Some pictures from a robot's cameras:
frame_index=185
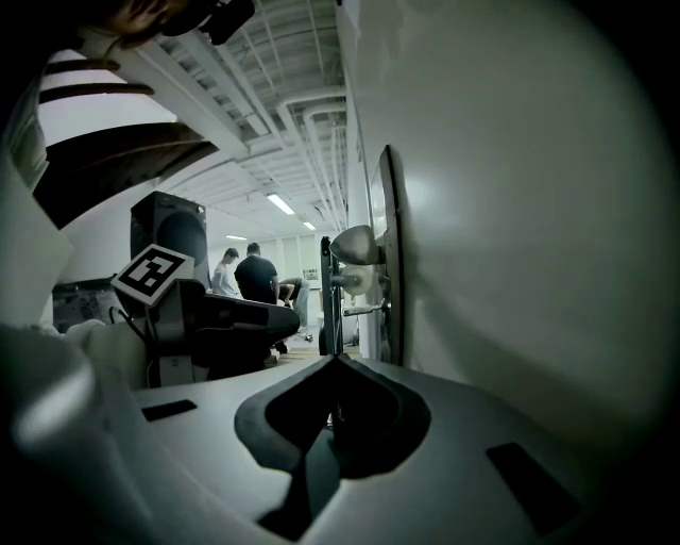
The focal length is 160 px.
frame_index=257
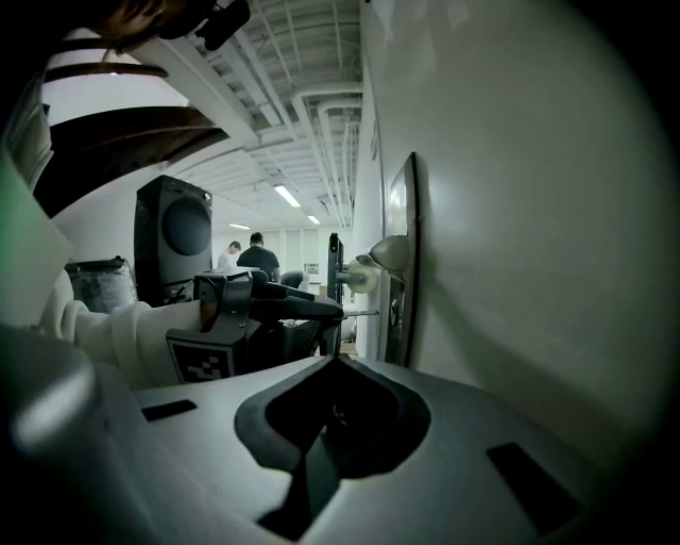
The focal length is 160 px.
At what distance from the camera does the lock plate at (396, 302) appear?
21 cm

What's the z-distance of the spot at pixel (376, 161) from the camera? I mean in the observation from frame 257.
55 cm

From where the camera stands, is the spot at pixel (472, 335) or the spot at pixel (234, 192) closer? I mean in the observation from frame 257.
the spot at pixel (472, 335)

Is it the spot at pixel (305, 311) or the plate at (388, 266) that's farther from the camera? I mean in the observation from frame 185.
the spot at pixel (305, 311)

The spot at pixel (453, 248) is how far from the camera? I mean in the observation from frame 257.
11 cm

